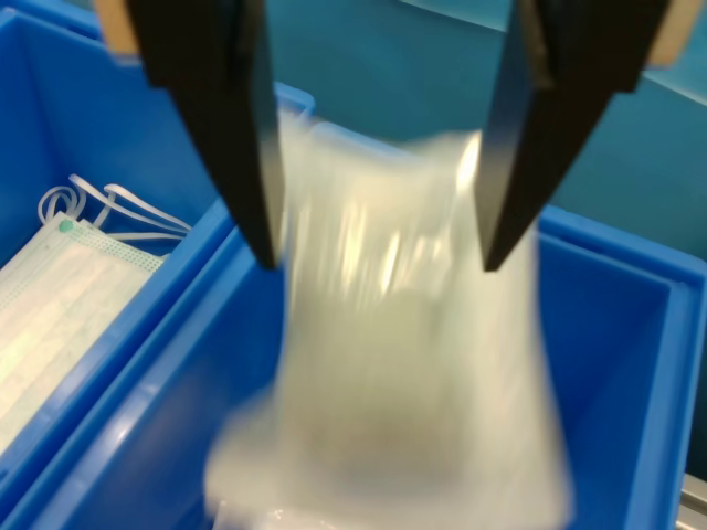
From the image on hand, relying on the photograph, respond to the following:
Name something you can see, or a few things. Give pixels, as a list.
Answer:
- clear-edged wrapper (388, 374)

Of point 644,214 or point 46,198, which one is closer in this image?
point 46,198

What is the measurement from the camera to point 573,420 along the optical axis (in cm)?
28.9

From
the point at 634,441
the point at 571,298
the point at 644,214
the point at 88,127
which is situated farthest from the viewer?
the point at 644,214

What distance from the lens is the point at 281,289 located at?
25.2 cm

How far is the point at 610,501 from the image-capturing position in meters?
0.207

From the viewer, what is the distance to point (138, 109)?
0.945 ft

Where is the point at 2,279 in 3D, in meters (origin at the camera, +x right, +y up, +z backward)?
(-0.163, -0.008, -0.318)

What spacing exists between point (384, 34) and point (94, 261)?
0.683ft

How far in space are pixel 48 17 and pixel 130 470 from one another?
0.618ft

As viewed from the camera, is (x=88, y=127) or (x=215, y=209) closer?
(x=215, y=209)

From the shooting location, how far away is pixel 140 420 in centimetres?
18.0

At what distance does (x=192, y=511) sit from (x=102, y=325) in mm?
97

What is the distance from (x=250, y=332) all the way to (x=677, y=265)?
0.146 m

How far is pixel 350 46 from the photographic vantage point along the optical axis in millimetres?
415

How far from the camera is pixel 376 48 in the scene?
410mm

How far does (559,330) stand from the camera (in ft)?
0.864

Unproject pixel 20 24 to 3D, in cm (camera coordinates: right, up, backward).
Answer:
(-13.6, 9.7, -27.9)
